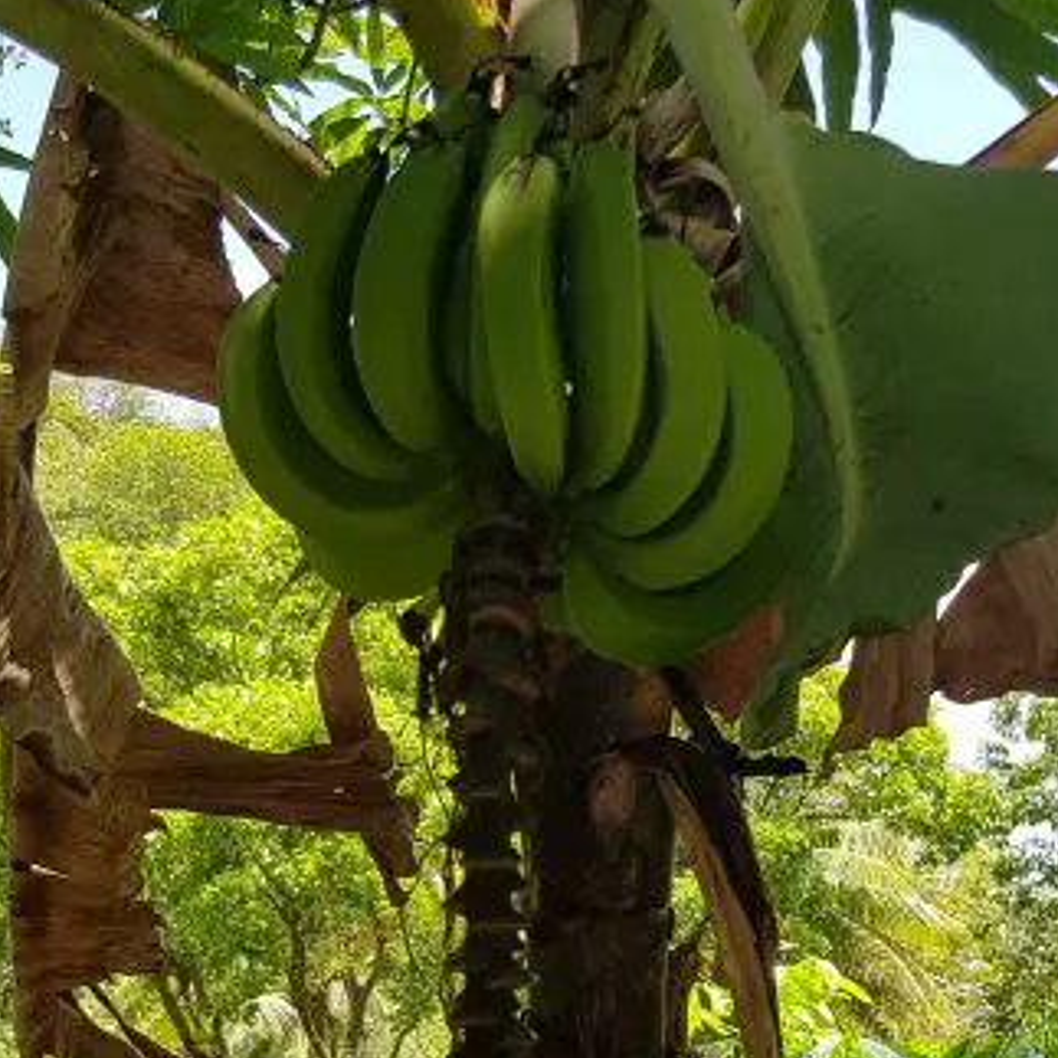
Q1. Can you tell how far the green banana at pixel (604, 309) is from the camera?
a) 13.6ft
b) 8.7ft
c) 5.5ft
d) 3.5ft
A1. c) 5.5ft

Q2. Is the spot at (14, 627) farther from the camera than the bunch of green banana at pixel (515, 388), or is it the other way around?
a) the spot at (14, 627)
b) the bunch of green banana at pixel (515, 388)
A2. a) the spot at (14, 627)

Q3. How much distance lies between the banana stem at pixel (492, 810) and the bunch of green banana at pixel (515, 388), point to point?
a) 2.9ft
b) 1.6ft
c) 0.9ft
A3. c) 0.9ft

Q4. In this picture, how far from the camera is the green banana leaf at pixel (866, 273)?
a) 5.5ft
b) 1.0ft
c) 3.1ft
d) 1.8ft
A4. a) 5.5ft

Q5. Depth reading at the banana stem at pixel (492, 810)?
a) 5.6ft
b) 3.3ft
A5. a) 5.6ft

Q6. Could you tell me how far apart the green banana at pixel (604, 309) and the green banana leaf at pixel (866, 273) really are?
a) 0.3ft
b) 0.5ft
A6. b) 0.5ft

